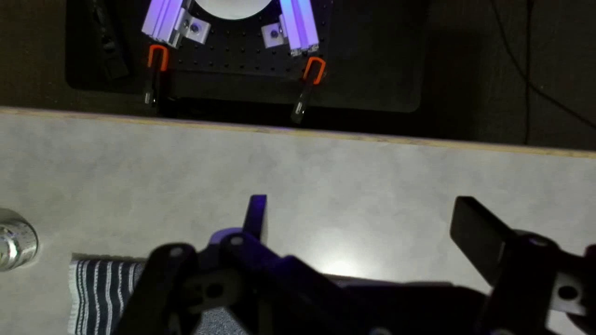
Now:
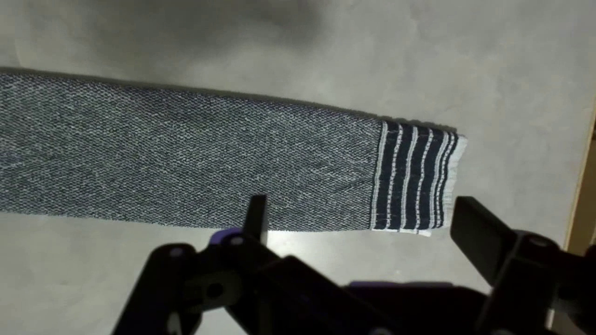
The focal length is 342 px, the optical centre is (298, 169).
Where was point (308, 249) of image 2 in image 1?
out of view
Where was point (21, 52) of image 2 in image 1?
hidden
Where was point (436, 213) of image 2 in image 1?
out of view
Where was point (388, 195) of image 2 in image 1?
out of view
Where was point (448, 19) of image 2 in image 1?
hidden
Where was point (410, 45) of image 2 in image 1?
[436, 237]
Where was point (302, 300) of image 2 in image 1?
on the gripper
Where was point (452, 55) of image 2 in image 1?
hidden
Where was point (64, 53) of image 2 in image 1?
hidden
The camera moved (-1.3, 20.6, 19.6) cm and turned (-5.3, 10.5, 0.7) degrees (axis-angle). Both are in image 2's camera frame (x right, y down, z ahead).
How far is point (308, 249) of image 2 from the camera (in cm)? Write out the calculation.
Match in image 1: out of view, so can't triangulate
Depth ≈ 43.6 cm
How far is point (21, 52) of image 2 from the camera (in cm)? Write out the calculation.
Match in image 1: hidden, so can't triangulate
Depth ≈ 34.7 cm
